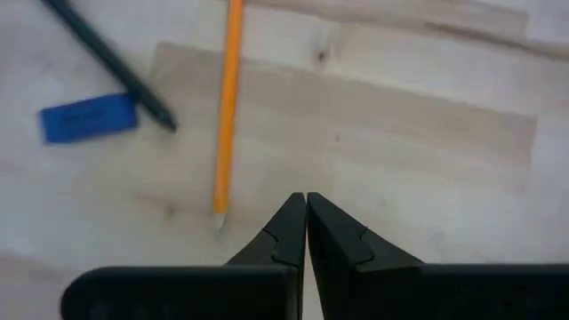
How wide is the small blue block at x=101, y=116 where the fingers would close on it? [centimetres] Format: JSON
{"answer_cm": 2.0}

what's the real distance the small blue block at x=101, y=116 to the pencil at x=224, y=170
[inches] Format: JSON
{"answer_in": 2.9}

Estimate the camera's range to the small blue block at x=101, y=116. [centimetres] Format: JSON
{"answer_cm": 15.8}

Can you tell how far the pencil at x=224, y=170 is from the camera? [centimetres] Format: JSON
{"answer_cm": 16.1}

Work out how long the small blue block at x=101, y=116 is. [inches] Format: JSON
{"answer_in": 2.0}

